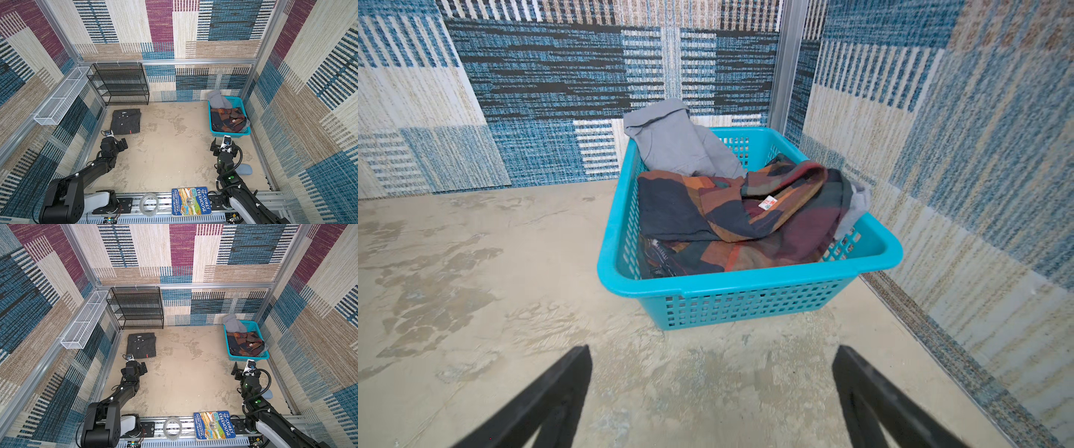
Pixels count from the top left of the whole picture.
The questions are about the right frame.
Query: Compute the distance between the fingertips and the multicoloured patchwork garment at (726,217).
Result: roughly 19.3cm
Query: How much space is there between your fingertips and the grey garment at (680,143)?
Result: roughly 37.5cm
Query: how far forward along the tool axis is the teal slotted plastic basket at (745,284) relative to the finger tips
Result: roughly 8.3cm
